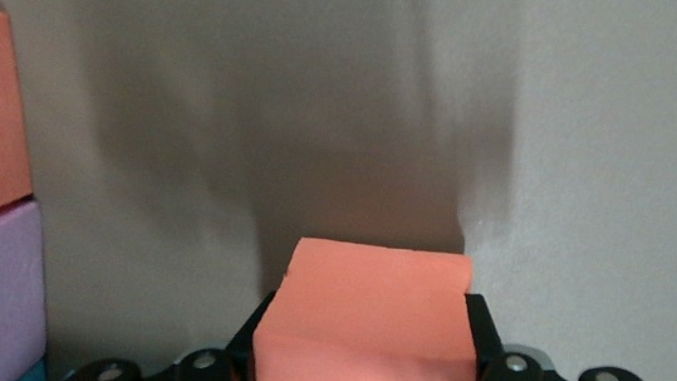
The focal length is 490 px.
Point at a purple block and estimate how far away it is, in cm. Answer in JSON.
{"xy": [20, 221], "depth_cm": 16.5}
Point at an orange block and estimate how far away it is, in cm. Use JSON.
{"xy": [364, 350], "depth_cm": 11.8}
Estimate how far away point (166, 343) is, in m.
0.186
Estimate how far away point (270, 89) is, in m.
0.162
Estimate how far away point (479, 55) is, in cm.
16.0
